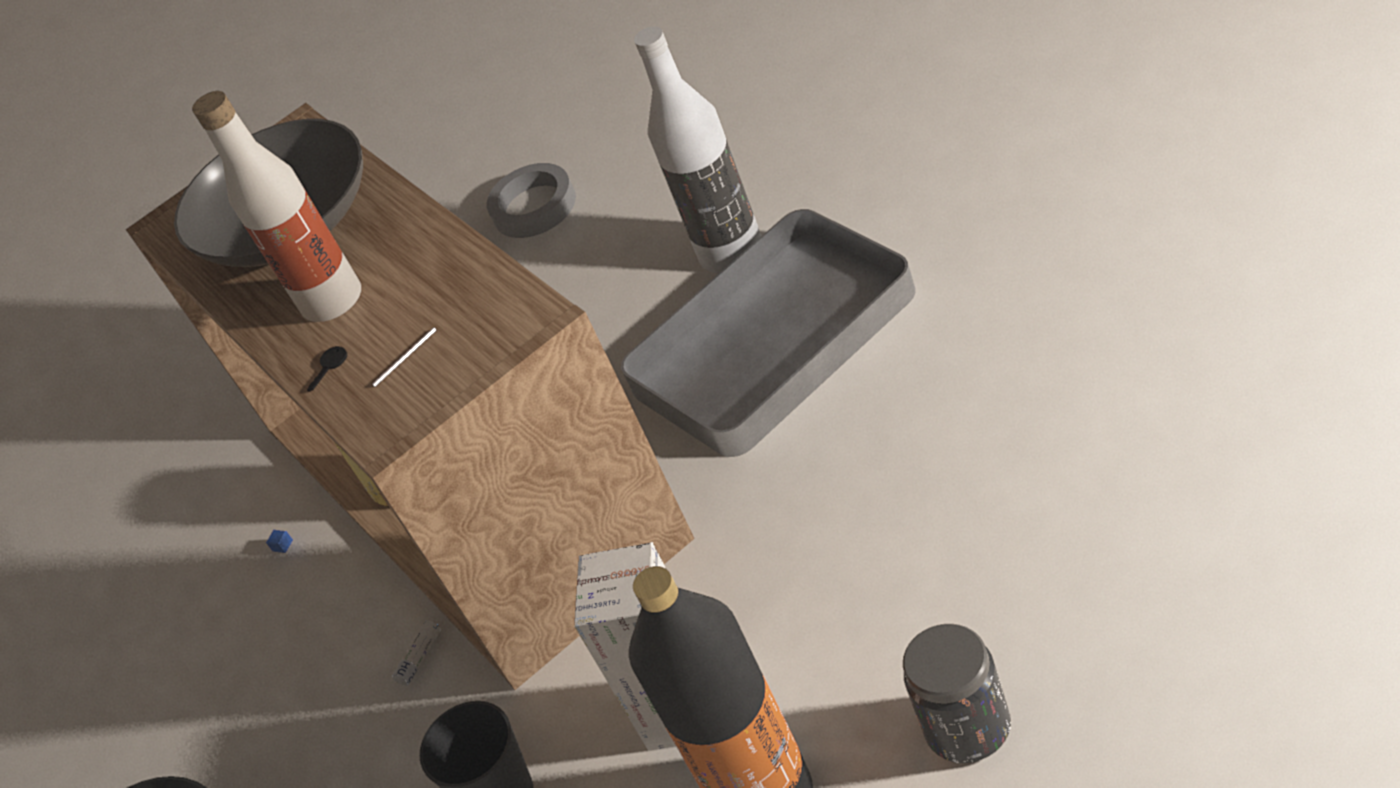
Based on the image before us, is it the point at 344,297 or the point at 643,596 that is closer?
the point at 643,596

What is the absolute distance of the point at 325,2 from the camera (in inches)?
102.92

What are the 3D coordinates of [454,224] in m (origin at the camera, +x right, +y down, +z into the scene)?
(-0.226, -0.156, 1.633)

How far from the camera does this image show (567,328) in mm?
1495

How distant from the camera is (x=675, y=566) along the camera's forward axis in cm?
170.9

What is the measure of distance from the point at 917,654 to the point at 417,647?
52.9 cm

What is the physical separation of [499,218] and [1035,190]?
63.2 cm

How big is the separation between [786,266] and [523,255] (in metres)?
0.338

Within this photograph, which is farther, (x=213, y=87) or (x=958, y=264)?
(x=213, y=87)

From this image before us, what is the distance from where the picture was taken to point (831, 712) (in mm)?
1548

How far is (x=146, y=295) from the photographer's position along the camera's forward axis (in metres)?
2.256

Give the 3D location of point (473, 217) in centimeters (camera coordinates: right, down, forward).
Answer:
(-27.6, -21.5, 216.6)

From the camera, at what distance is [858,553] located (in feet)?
5.430

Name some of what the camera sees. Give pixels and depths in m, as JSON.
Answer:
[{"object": "tray", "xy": [768, 330], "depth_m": 1.882}, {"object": "key", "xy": [329, 362], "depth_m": 1.548}]

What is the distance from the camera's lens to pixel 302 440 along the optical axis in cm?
196.3

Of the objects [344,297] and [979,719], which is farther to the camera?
[344,297]

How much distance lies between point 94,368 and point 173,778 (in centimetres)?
75.6

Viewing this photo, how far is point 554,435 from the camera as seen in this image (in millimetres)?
1544
